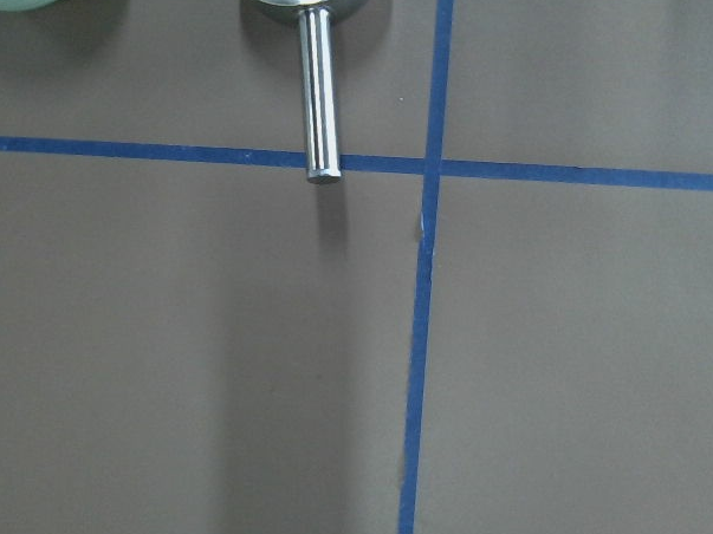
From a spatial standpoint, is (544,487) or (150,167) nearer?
(544,487)

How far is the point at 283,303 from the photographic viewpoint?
354 mm

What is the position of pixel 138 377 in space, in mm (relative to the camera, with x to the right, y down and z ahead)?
(-145, 74, 366)

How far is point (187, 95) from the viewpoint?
1.169 ft

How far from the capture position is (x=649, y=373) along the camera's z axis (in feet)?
1.08

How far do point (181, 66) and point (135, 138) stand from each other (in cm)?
5.6

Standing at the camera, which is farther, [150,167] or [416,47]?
[150,167]

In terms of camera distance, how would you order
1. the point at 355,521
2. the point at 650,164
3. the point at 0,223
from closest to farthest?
the point at 650,164, the point at 355,521, the point at 0,223

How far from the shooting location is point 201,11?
35.3 centimetres

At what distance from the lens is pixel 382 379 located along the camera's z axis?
0.35 m

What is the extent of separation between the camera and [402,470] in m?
0.35

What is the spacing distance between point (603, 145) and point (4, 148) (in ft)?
1.28

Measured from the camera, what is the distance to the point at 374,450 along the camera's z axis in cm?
34.9

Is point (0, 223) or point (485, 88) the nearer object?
point (485, 88)

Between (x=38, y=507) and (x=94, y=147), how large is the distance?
0.25 meters

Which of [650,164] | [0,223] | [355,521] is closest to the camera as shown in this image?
[650,164]

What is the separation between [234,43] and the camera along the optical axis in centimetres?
35.2

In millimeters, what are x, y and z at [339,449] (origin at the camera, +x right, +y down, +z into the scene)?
(-11, 118, 352)

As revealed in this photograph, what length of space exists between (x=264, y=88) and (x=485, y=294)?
192 millimetres

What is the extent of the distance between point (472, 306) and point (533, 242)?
54 mm

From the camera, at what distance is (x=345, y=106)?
34.5 centimetres

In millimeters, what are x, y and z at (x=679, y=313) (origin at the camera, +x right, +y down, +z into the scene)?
(194, 28, 327)

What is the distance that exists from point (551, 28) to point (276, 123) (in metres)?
0.18
